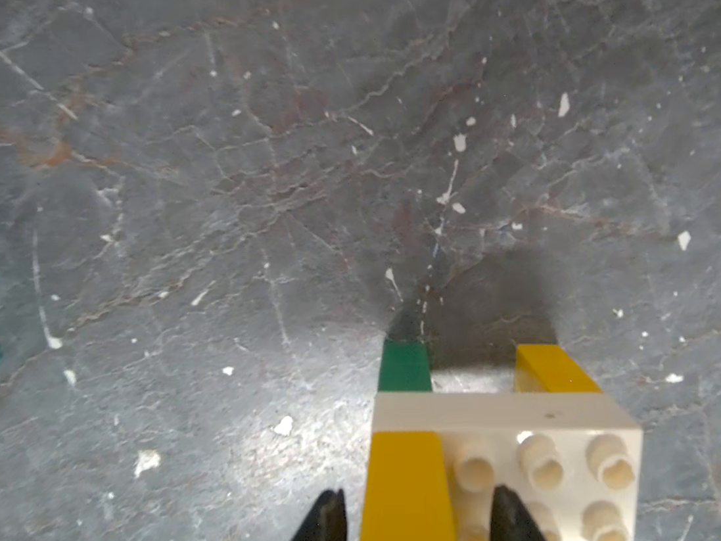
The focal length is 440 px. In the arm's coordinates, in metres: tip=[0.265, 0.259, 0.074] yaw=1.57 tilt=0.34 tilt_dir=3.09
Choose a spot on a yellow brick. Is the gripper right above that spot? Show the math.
Yellow brick: at (406, 511)
Where the gripper would land: (426, 508)
Offset right in the picture ≈ -0.004 m
Offset up in the picture ≈ 0.009 m
Picture right, in the arm's axes = (cos(yaw), sin(yaw)) = (cos(1.57), sin(1.57)) = (0.001, 1.000)
Picture up, in the arm's axes = (-sin(yaw), cos(yaw)) = (-1.000, 0.001)
Move = offset right × picture right + offset up × picture up = -0.004 × (0.001, 1.000) + 0.009 × (-1.000, 0.001) = (-0.009, -0.004) m
Goal = tip + move = (0.265, 0.259) + (-0.009, -0.004) = (0.256, 0.255) m
Length of the move = √((-0.009)² + (-0.004)²) = 0.010 m
Lined up (within 0.02 m)? 0.010 < 0.02, so yes
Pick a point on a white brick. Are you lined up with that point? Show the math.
White brick: at (553, 476)
Where the gripper would land: (426, 508)
Offset right in the picture ≈ 0.031 m
Offset up in the picture ≈ 0.000 m
Picture right, in the arm's axes = (cos(yaw), sin(yaw)) = (cos(1.57), sin(1.57)) = (0.001, 1.000)
Picture up, in the arm's axes = (-sin(yaw), cos(yaw)) = (-1.000, 0.001)
Move = offset right × picture right + offset up × picture up = 0.031 × (0.001, 1.000) + 0.000 × (-1.000, 0.001) = (0.000, 0.031) m
Goal = tip + move = (0.265, 0.259) + (0.000, 0.031) = (0.265, 0.290) m
Length of the move = √(0.000² + 0.031²) = 0.031 m
Lined up (within 0.02 m)? 0.031 ≥ 0.02, so no
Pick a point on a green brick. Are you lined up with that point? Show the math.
Green brick: at (402, 367)
Where the gripper would land: (426, 508)
Offset right in the picture ≈ -0.007 m
Offset up in the picture ≈ 0.012 m
Picture right, in the arm's axes = (cos(yaw), sin(yaw)) = (cos(1.57), sin(1.57)) = (0.001, 1.000)
Picture up, in the arm's axes = (-sin(yaw), cos(yaw)) = (-1.000, 0.001)
Move = offset right × picture right + offset up × picture up = -0.007 × (0.001, 1.000) + 0.012 × (-1.000, 0.001) = (-0.012, -0.007) m
Goal = tip + move = (0.265, 0.259) + (-0.012, -0.007) = (0.253, 0.252) m
Length of the move = √((-0.012)² + (-0.007)²) = 0.014 m
Lined up (within 0.02 m)? 0.014 < 0.02, so yes
